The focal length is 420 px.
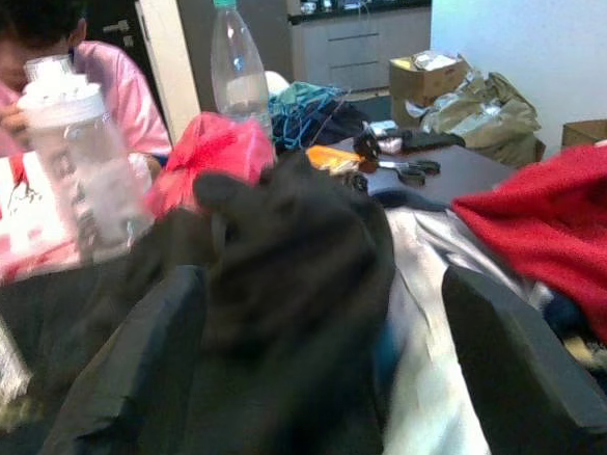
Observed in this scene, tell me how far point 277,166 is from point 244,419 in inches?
6.16

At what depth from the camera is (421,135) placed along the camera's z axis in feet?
2.600

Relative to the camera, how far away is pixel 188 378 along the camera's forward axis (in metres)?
0.091

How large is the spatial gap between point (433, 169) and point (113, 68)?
2.144 ft

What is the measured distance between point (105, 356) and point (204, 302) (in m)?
0.037

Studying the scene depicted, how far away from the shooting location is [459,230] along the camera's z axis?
434mm

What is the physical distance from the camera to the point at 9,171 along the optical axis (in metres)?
0.462

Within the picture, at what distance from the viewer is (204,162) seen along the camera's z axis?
0.470 meters

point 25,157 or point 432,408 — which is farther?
point 25,157

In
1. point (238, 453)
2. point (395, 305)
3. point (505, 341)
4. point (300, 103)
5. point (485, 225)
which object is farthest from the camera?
point (300, 103)

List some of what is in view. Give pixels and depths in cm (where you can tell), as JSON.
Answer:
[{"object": "hangers", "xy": [307, 109]}, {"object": "red-and-white box", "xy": [2, 212], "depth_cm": 44.2}]

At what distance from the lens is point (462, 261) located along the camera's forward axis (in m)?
0.396

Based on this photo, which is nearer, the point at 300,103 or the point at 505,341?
the point at 505,341

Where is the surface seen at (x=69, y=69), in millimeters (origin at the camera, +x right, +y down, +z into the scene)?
(-199, -134, 360)

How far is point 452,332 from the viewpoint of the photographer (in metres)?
0.103

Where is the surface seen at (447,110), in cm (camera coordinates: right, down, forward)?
(61.1, -49.7, 183.7)

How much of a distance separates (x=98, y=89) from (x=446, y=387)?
0.353m

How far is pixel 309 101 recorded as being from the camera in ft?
4.406
